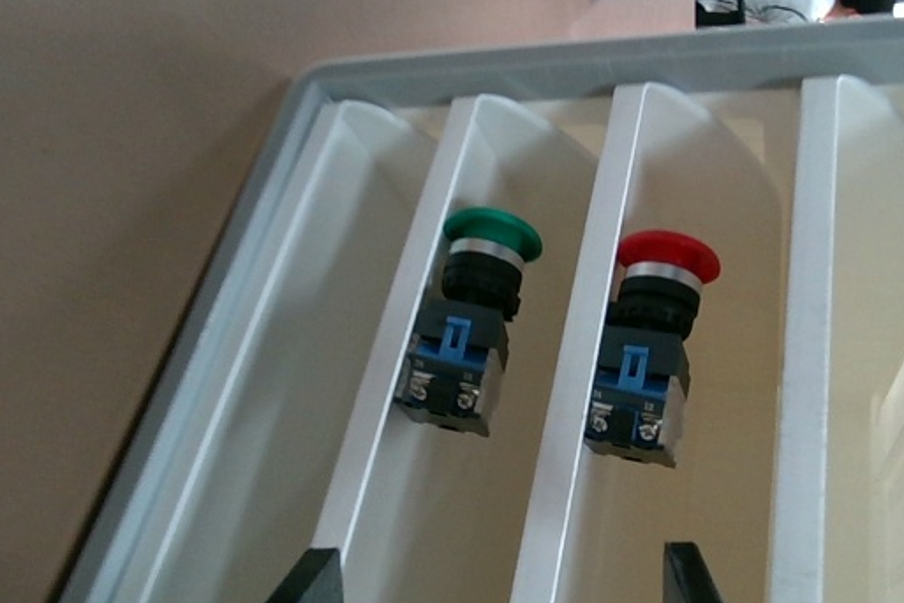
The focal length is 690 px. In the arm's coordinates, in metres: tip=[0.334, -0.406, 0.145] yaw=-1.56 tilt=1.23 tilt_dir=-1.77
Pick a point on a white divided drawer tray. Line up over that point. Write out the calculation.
White divided drawer tray: pixel (684, 57)
Spot straight below the gripper: (66, 472)
Gap right in the picture: about 0.126 m
Gap up in the picture: about 0.123 m
Picture right, in the arm's axes = (cos(yaw), sin(yaw)) = (cos(-1.56), sin(-1.56)) = (0.011, -1.000)
Picture up, in the arm's axes = (-sin(yaw), cos(yaw)) = (1.000, 0.011)
Move = gap right * picture right + gap up * picture up = 0.126 * (0.011, -1.000) + 0.123 * (1.000, 0.011) = (0.124, -0.125) m
Target = tip + move = (0.334, -0.406) + (0.124, -0.125) = (0.458, -0.531) m
Length of the move = sqrt(0.124^2 + (-0.125)^2) = 0.176 m
Lined up before moving (within 0.02 m)? 0.176 >= 0.02, so no
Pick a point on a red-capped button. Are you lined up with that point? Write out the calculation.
Red-capped button: pixel (658, 349)
Spot straight below the gripper: (66, 472)
Gap right in the picture: about 0.071 m
Gap up in the picture: about 0.034 m
Picture right, in the arm's axes = (cos(yaw), sin(yaw)) = (cos(-1.56), sin(-1.56)) = (0.011, -1.000)
Picture up, in the arm's axes = (-sin(yaw), cos(yaw)) = (1.000, 0.011)
Move = gap right * picture right + gap up * picture up = 0.071 * (0.011, -1.000) + 0.034 * (1.000, 0.011) = (0.035, -0.071) m
Target = tip + move = (0.334, -0.406) + (0.035, -0.071) = (0.369, -0.477) m
Length of the move = sqrt(0.035^2 + (-0.071)^2) = 0.079 m
Lined up (within 0.02 m)? 0.079 >= 0.02, so no
